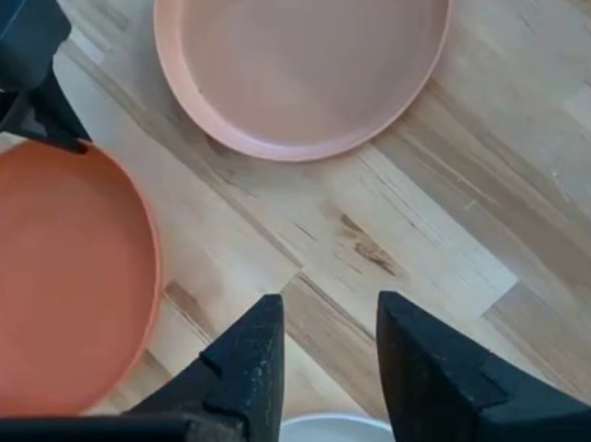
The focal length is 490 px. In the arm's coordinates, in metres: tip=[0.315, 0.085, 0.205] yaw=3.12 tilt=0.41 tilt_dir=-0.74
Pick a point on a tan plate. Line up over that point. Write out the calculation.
Tan plate: at (300, 38)
Where the gripper would land: (407, 230)
Gap right in the image: about -0.071 m
Gap up in the image: about 0.124 m
Image right, in the arm's axes = (cos(yaw), sin(yaw)) = (cos(3.12), sin(3.12)) = (-1.000, 0.022)
Image up, in the arm's axes = (-sin(yaw), cos(yaw)) = (-0.022, -1.000)
Move = gap right * image right + gap up * image up = -0.071 * (-1.000, 0.022) + 0.124 * (-0.022, -1.000) = (0.068, -0.126) m
Target = tip + move = (0.315, 0.085) + (0.068, -0.126) = (0.383, -0.041) m
Length of the move = sqrt(0.068^2 + (-0.126)^2) = 0.143 m
Lined up already (within 0.02 m)? 0.143 >= 0.02, so no
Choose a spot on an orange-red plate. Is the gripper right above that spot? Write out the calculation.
Orange-red plate: at (49, 274)
Where the gripper would land: (407, 230)
Gap right in the image: about -0.250 m
Gap up in the image: about -0.037 m
Image right, in the arm's axes = (cos(yaw), sin(yaw)) = (cos(3.12), sin(3.12)) = (-1.000, 0.022)
Image up, in the arm's axes = (-sin(yaw), cos(yaw)) = (-0.022, -1.000)
Move = gap right * image right + gap up * image up = -0.250 * (-1.000, 0.022) + (-0.037) * (-0.022, -1.000) = (0.251, 0.032) m
Target = tip + move = (0.315, 0.085) + (0.251, 0.032) = (0.566, 0.117) m
Length of the move = sqrt(0.251^2 + 0.032^2) = 0.253 m
Lined up (within 0.02 m)? 0.253 >= 0.02, so no
